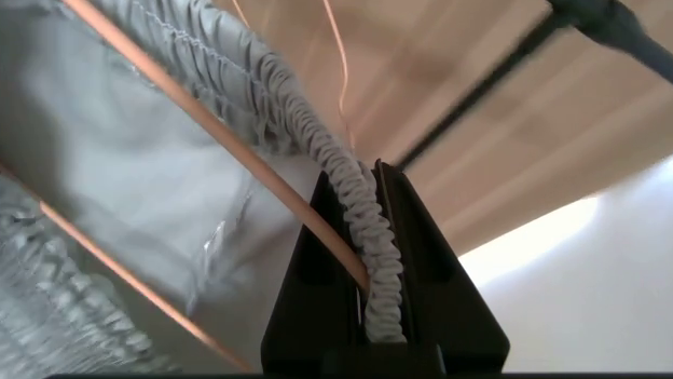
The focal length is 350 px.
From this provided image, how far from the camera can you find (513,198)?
42.90 inches

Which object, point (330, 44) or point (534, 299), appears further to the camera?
point (534, 299)

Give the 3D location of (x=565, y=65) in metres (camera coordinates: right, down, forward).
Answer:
(0.514, -0.279, 0.785)

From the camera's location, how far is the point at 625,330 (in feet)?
2.757

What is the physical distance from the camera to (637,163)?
88.4 centimetres

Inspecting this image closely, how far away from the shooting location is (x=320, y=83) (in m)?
0.810

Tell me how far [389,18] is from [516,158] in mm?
564

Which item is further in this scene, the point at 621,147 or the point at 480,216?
the point at 480,216

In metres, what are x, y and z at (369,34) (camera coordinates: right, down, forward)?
(0.065, -0.310, 0.700)

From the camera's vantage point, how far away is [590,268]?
93.2 centimetres

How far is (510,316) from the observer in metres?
1.095

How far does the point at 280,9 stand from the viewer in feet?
2.141

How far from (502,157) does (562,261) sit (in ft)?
1.131

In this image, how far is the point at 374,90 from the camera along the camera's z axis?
32.63 inches

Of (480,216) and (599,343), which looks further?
(480,216)

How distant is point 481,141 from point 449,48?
34.1 centimetres

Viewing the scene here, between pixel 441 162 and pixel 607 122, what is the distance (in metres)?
0.414

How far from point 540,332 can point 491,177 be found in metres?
0.464

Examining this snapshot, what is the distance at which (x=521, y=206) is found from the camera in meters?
1.106

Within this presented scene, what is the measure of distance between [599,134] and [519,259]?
44.6cm

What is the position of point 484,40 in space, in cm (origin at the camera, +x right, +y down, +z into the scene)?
(30.7, -30.9, 72.6)
